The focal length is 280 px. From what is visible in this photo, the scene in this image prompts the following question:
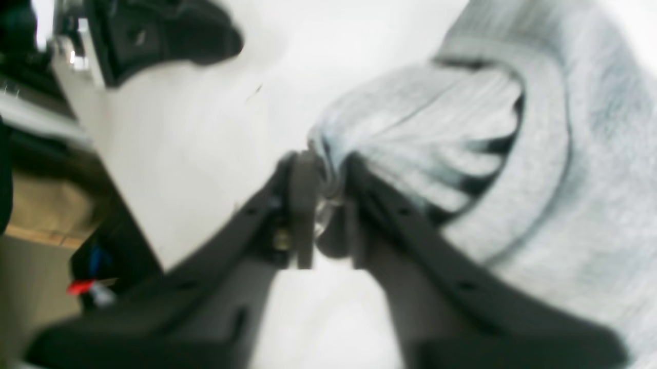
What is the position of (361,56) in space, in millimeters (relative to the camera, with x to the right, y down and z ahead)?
(30, -121, 265)

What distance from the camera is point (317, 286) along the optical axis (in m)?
0.223

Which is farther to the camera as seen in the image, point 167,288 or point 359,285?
point 359,285

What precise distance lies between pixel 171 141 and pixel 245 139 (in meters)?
0.097

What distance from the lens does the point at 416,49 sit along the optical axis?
0.249 m

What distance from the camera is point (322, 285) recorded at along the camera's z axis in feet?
0.728

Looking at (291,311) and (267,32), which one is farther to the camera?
(267,32)

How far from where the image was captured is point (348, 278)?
0.217 meters

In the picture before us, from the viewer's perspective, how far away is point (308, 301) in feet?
0.729

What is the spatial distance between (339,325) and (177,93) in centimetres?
30.4

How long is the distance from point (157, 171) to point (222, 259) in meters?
0.294

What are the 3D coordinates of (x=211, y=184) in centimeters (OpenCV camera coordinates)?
(-11.7, -0.1, 28.0)

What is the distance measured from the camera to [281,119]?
0.274 m

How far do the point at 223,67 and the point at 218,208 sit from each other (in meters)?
0.162

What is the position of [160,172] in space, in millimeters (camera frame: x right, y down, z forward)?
(-183, -13, 306)

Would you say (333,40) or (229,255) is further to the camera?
(333,40)

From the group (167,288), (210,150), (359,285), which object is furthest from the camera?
(210,150)

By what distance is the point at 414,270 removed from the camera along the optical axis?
0.210 feet

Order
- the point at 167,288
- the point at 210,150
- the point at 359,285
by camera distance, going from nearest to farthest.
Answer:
the point at 167,288
the point at 359,285
the point at 210,150

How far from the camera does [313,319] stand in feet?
0.715

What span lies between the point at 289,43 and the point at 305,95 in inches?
2.60

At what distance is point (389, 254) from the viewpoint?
77 millimetres
